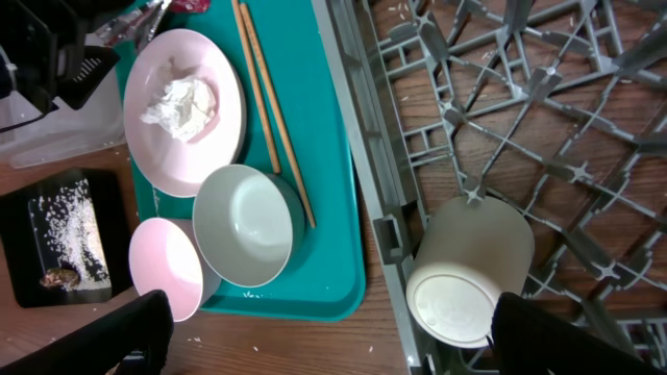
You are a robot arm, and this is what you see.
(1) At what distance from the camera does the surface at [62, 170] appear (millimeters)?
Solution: Close to 528 millimeters.
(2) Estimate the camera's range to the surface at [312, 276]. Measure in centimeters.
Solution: Estimated at 35.1 centimeters.
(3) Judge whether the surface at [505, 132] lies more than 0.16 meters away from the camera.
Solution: yes
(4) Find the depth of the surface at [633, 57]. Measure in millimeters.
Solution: Maybe 197 millimeters.
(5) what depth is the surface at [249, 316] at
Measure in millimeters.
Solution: Around 397 millimeters.
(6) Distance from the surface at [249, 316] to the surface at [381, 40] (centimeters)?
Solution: Roughly 32.9 centimeters in a straight line.
